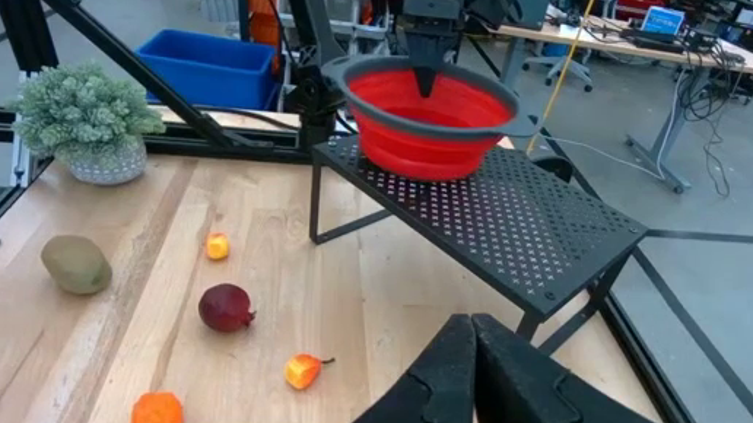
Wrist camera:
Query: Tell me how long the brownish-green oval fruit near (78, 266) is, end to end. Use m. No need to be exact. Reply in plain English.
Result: Tip to tip, the brownish-green oval fruit near (78, 266) measures about 0.07 metres.
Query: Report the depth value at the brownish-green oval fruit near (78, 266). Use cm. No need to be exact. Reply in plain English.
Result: The brownish-green oval fruit near (78, 266) sits 46 centimetres from the camera.
